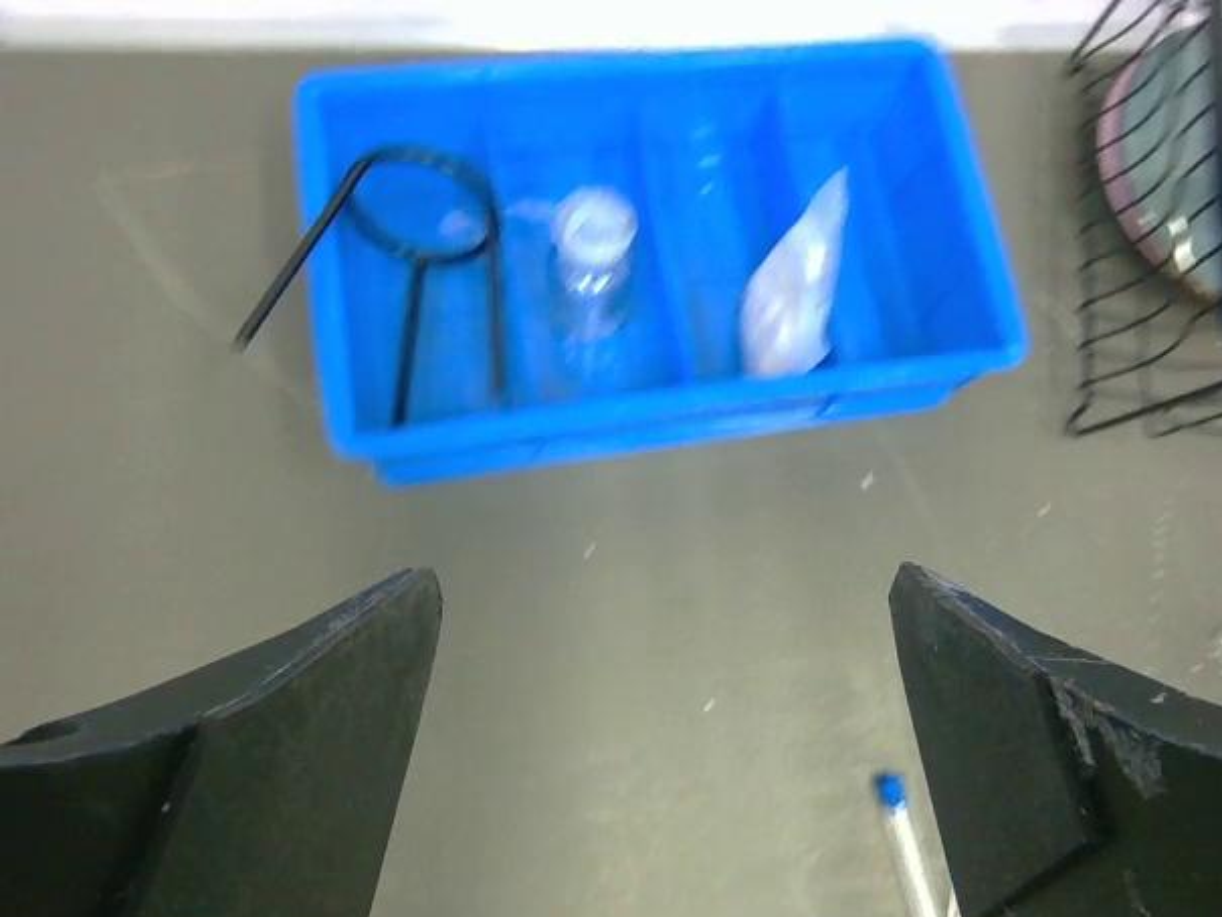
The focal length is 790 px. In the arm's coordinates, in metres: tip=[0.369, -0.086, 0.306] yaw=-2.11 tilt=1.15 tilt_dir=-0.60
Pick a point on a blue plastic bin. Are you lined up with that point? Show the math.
Blue plastic bin: pixel (974, 239)
Where the gripper would land, going straight down: (593, 665)
Error right in the image: about 0.193 m
Error up in the image: about 0.220 m
Image right, in the arm's axes = (cos(yaw), sin(yaw)) = (cos(-2.11), sin(-2.11)) = (-0.513, -0.858)
Image up, in the arm's axes = (-sin(yaw), cos(yaw)) = (0.858, -0.513)
Move = error right * image right + error up * image up = 0.193 * (-0.513, -0.858) + 0.220 * (0.858, -0.513) = (0.090, -0.278) m
New position = tip + move = (0.369, -0.086) + (0.090, -0.278) = (0.459, -0.364) m
Distance to move = sqrt(0.090^2 + (-0.278)^2) = 0.292 m
Lined up (within 0.02 m)? 0.292 >= 0.02, so no
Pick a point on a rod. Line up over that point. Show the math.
Rod: pixel (429, 209)
Where the gripper would land, going straight down: (593, 665)
Error right in the image: about -0.105 m
Error up in the image: about 0.260 m
Image right, in the arm's axes = (cos(yaw), sin(yaw)) = (cos(-2.11), sin(-2.11)) = (-0.513, -0.858)
Image up, in the arm's axes = (-sin(yaw), cos(yaw)) = (0.858, -0.513)
Move = error right * image right + error up * image up = -0.105 * (-0.513, -0.858) + 0.260 * (0.858, -0.513) = (0.277, -0.043) m
New position = tip + move = (0.369, -0.086) + (0.277, -0.043) = (0.646, -0.129) m
Distance to move = sqrt(0.277^2 + (-0.043)^2) = 0.280 m
Already lined up (within 0.02 m)? 0.280 >= 0.02, so no
